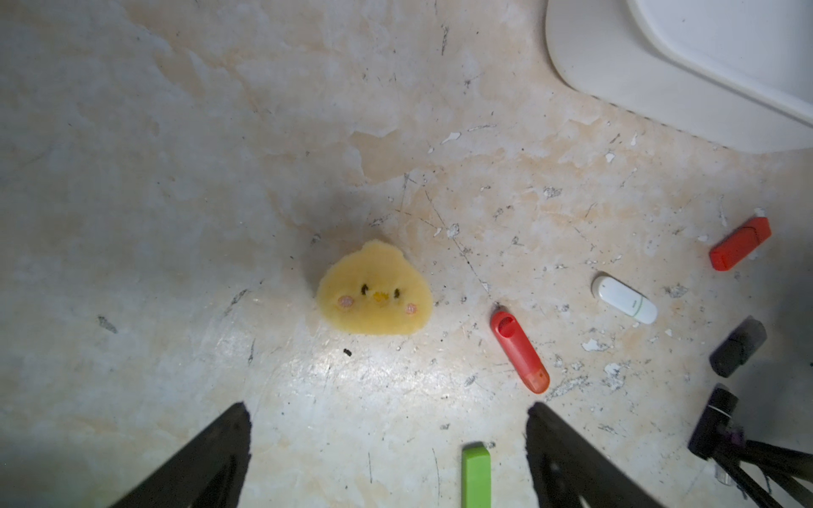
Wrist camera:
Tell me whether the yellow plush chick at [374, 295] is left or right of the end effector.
left
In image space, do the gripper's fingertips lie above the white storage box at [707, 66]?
No.
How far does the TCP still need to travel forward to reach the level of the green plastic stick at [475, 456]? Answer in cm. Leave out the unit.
5.3
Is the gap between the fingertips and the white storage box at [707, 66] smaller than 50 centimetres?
Yes.
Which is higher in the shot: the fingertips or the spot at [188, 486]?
The fingertips.
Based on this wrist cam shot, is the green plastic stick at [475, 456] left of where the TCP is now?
No.
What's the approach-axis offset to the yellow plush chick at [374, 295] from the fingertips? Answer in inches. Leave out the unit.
2.4
